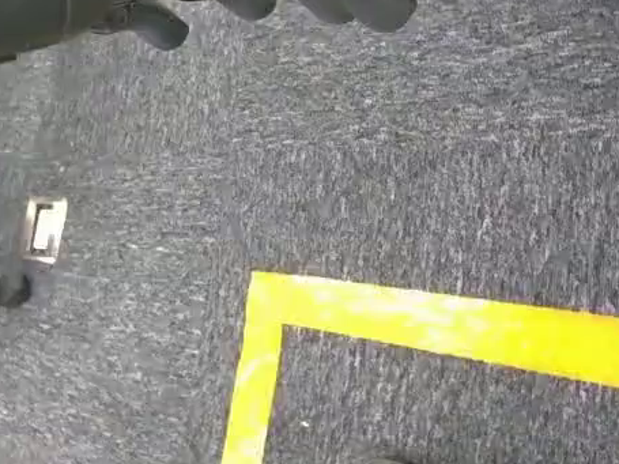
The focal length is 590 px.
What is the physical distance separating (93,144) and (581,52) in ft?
2.555

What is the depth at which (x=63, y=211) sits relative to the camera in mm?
1030

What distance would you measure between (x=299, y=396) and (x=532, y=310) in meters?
0.282

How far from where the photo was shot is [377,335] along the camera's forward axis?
65.5 cm

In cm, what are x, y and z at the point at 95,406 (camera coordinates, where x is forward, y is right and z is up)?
(89.2, -33.2, -26.9)

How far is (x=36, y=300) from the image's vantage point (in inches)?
40.50

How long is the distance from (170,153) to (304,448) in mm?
474

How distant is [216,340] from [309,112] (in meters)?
0.327

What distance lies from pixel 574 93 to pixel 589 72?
0.024 meters

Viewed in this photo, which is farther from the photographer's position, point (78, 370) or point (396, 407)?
point (78, 370)

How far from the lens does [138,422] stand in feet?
2.751

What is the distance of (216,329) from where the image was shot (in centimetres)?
78.6

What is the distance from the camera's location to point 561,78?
602 mm

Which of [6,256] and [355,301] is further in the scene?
[6,256]

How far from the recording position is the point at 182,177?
86.7 cm

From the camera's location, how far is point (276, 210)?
0.759 metres

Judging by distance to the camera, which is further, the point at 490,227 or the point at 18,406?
the point at 18,406

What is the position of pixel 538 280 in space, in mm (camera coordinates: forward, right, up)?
(581, 218, -46)

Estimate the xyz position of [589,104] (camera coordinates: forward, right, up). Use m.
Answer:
(0.585, 0.273, 0.126)

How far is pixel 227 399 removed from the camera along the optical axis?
76.0cm

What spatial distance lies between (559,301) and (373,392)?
0.703 ft
